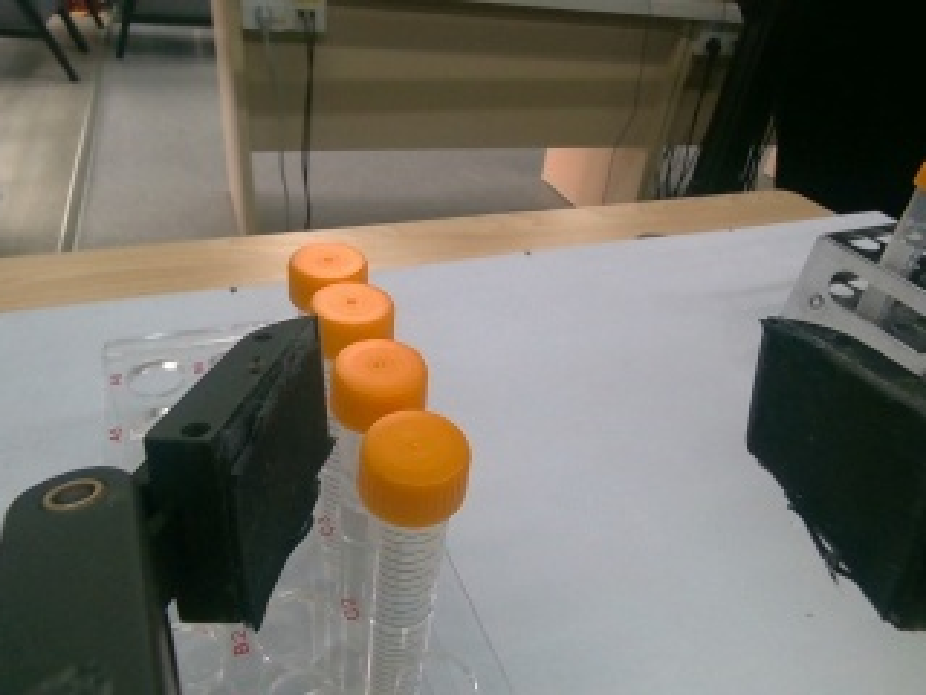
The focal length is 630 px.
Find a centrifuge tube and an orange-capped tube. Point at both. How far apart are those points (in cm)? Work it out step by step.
Centrifuge tube: pixel (418, 447), depth: about 11.7 cm
Orange-capped tube: pixel (328, 262), depth: about 16.7 cm
Difference in the image plane: about 5.0 cm
Depth difference = 16.7 - 11.7 = 5.0 cm
Total distance = sqrt(difference in the image plane^2 + depth difference^2) = sqrt(5.0^2 + 5.0^2) = 7.1 cm
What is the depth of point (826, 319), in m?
0.362
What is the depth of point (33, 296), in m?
0.372
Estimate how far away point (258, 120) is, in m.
1.423
